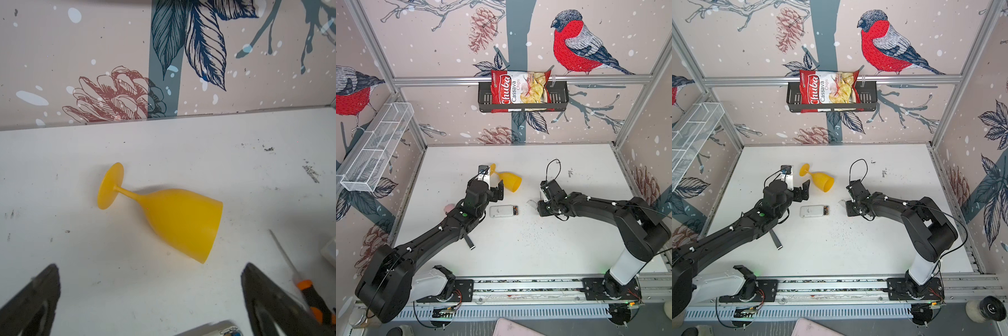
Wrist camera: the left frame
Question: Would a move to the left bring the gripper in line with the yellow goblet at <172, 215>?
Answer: no

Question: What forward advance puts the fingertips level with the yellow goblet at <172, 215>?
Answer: 13.0cm

